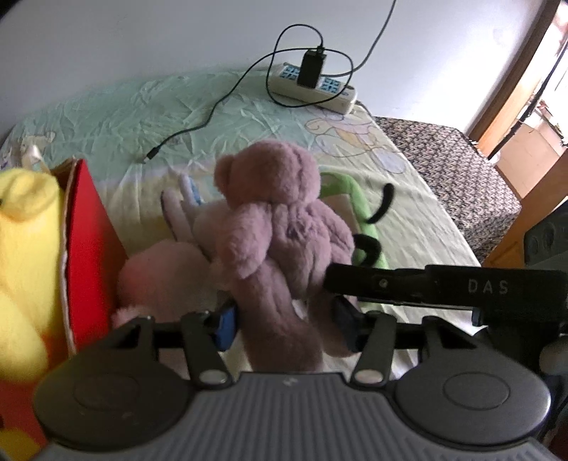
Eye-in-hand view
> If I'm looking through this camera, how far away is the spot at (291, 109)?
42.6 centimetres
> Tell me how far into the scene the spot at (470, 171) sits, measured from the camera.
74.0 centimetres
> Of the spot at (479, 373) and the spot at (377, 286), which lies nearer to the camera?
the spot at (479, 373)
> Estimate the distance that separates the spot at (470, 171) and the spot at (244, 107).
78.0 centimetres
> Which is nearest the camera out of the spot at (389, 415) and the spot at (244, 107)?
the spot at (389, 415)
> How much distance lies between the spot at (291, 109) and the spot at (296, 125), point to point?
5.0 centimetres
> Give me the depth of the spot at (296, 125).
40.1 centimetres
